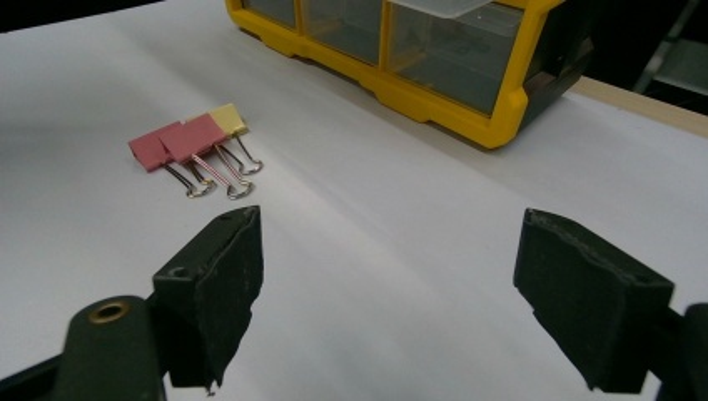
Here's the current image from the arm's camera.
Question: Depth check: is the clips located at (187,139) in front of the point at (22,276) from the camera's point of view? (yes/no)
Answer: No

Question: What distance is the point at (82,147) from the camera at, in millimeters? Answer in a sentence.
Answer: Seen from the camera, the point at (82,147) lies at a depth of 303 mm.

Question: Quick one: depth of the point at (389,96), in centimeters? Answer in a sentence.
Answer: The z-distance from the camera to the point at (389,96) is 33.6 cm.

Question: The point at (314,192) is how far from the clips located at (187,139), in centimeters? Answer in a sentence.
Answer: The segment joining the clips located at (187,139) and the point at (314,192) has a length of 10.7 cm.

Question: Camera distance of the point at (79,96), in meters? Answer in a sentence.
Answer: Looking through the camera, the point at (79,96) is about 0.362 m away.

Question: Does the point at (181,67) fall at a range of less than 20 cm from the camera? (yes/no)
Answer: No

